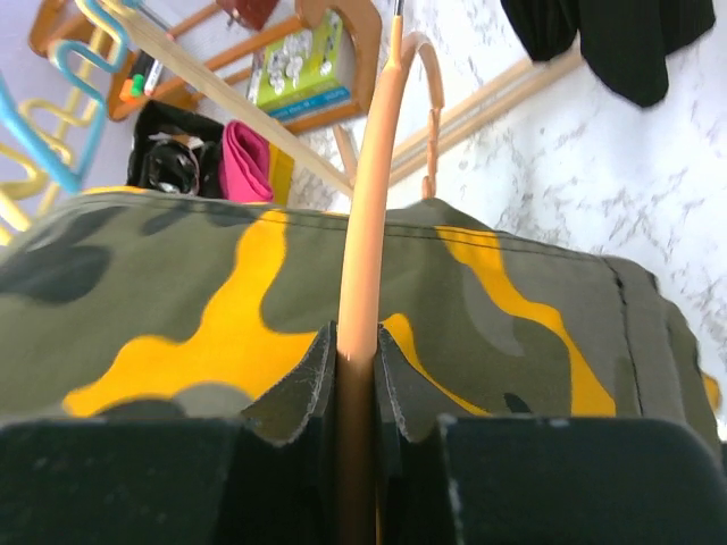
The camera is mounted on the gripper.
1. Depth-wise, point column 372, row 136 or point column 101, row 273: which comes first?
The closer one is point column 372, row 136.
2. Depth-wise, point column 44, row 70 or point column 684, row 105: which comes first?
The closer one is point column 684, row 105.
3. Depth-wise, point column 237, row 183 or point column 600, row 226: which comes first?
The closer one is point column 600, row 226.
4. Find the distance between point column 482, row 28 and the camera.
The depth is 0.60 m.
